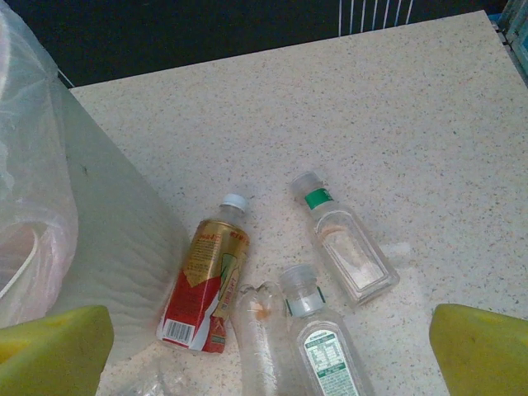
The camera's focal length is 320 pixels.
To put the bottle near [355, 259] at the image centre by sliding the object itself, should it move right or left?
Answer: Left
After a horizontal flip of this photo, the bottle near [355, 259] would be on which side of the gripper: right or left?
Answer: Left
